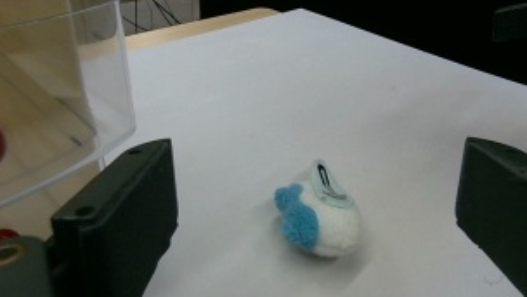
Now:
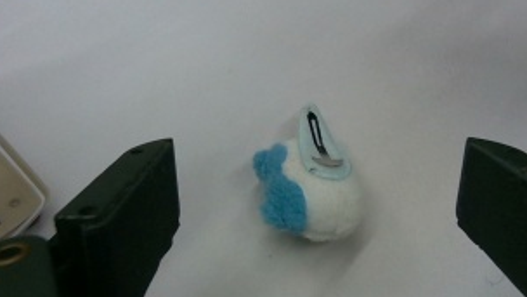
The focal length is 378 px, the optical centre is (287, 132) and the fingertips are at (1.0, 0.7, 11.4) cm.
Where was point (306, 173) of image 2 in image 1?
[318, 201]
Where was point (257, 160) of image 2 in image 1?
[278, 193]
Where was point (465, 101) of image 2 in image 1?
[445, 171]
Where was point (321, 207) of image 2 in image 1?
[330, 225]
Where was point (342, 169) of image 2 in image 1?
[346, 201]
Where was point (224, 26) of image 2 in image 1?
[249, 102]
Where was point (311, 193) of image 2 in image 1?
[322, 214]
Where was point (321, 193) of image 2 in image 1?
[330, 215]
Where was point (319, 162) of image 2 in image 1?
[328, 194]
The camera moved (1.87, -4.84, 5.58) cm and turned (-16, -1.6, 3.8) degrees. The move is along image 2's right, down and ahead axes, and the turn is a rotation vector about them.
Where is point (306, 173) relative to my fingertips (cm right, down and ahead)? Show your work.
In image 1: (318, 201)
Lens distortion: small
Without the rotation = (318, 201) rotated by (16, 1.6, -3.8) degrees = (329, 92)
Parallax in y = 92 - 173 = -81 px
Pixels from centre = 92 - 132 = -40 px
Depth = (focal length · move down - pixels from centre · move ahead) / parallax = (378 · (-4.84) - (-40) · 5.58) / (-81) = (-1829.52 - (-223.2)) / (-81) = -1606.32 / (-81) = 19.8 cm
Right of the camera = (x - centre x) · depth / focal length = (306 - 287) · 19.8 / 378 = 1.0 cm
Down from the camera = (y - centre y) · depth / focal length = (173 - 132) · 19.8 / 378 = 2.1 cm
From the fingertips = (right, down, depth) - fingertips = (1.0, 2.1, 19.8) - (1.0, 0.7, 11.4) = (0.0, 1.4, 8.4) cm
If I closed now, would that point be between the fingertips? no
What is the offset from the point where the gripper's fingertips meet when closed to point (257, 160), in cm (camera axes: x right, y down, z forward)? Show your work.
In image 1: (278, 193)
Lens distortion: small
Without the rotation = (278, 193) rotated by (16, 1.6, -3.8) degrees = (289, 87)
Parallax in y = 87 - 160 = -73 px
Pixels from centre = 87 - 132 = -45 px
Depth = (focal length · move down - pixels from centre · move ahead) / parallax = (378 · (-4.84) - (-45) · 5.58) / (-73) = (-1829.52 - (-251.1)) / (-73) = -1578.42 / (-73) = 21.6 cm
Right of the camera = (x - centre x) · depth / focal length = (257 - 287) · 21.6 / 378 = -1.7 cm
Down from the camera = (y - centre y) · depth / focal length = (160 - 132) · 21.6 / 378 = 1.6 cm
From the fingertips = (right, down, depth) - fingertips = (-1.7, 1.6, 21.6) - (1.0, 0.7, 11.4) = (-2.7, 0.9, 10.2) cm
If I closed now, would that point be between the fingertips? no
